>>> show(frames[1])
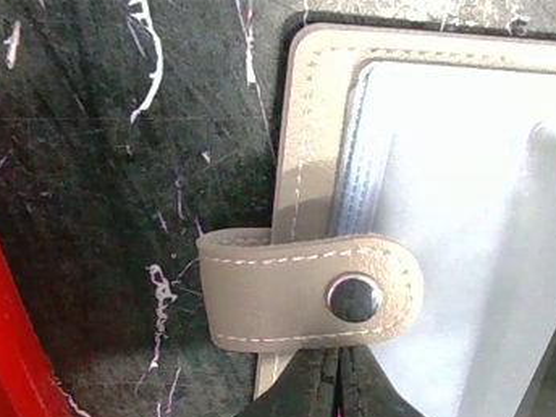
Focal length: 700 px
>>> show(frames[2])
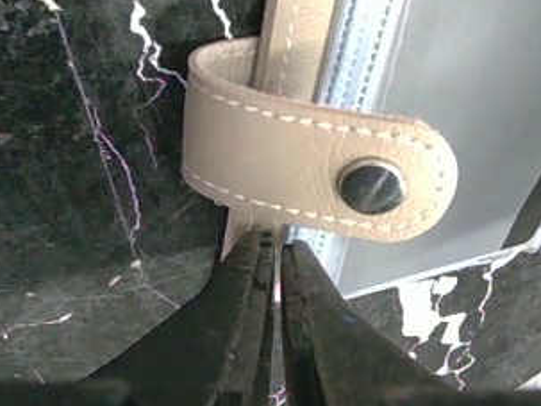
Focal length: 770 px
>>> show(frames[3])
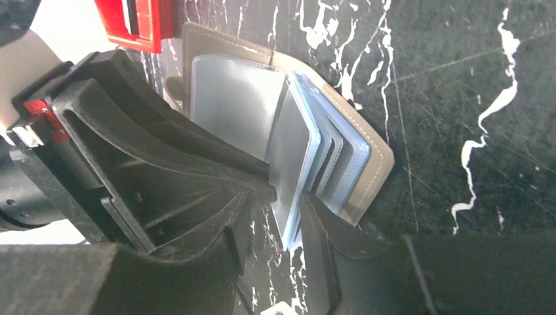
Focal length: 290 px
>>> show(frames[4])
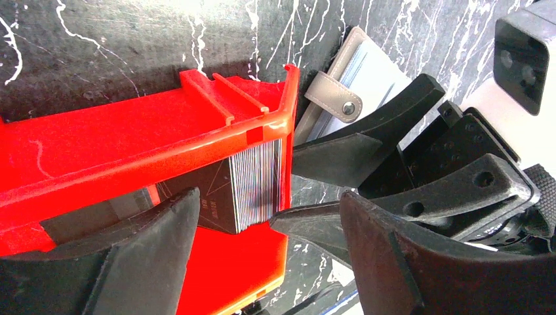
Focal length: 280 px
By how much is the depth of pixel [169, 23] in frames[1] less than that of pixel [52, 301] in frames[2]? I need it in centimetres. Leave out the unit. 3.1
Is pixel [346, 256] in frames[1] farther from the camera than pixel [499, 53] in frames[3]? Yep
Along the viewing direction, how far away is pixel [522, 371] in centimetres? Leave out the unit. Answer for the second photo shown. 26.0
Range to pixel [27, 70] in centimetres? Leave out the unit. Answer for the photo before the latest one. 12.3
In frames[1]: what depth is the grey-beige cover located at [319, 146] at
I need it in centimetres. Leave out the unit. 12.7
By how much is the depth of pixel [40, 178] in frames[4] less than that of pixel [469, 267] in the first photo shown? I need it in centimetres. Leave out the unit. 5.0
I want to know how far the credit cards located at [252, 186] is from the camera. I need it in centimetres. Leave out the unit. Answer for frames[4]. 16.1
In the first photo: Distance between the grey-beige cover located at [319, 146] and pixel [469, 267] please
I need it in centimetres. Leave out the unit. 4.3
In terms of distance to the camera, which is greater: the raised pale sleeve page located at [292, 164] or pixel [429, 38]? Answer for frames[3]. raised pale sleeve page located at [292, 164]
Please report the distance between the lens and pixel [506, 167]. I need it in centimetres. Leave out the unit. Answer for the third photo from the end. 15.6
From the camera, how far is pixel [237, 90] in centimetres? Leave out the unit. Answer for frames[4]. 13.4
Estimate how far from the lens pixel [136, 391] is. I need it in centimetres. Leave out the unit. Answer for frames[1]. 15.6
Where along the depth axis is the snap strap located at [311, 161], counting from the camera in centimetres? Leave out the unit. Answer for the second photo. 11.3
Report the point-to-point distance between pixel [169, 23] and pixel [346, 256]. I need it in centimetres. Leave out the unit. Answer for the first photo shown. 5.0
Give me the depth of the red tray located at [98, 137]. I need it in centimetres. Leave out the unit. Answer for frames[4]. 11.4
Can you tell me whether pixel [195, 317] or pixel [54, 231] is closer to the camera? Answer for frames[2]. pixel [195, 317]
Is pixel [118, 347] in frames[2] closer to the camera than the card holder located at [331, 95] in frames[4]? Yep
